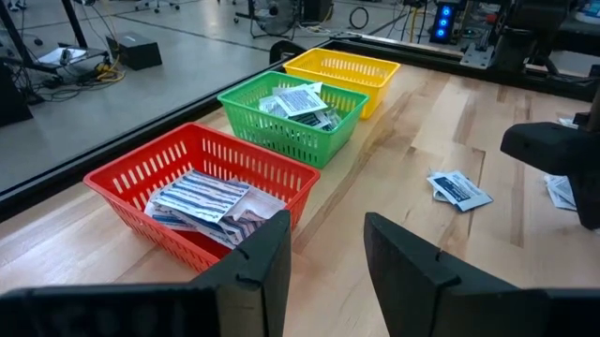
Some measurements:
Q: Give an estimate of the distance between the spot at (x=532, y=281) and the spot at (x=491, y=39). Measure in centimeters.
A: Approx. 50.5 centimeters.
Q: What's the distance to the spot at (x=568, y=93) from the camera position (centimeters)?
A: Approx. 53.4 centimeters.
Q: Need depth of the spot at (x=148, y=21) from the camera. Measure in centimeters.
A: Approx. 426.3 centimeters.
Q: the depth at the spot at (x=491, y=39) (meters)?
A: Approx. 0.570 meters.
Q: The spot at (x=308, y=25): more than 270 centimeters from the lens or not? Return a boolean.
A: True
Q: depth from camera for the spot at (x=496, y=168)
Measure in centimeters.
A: Approx. 35.8 centimeters.
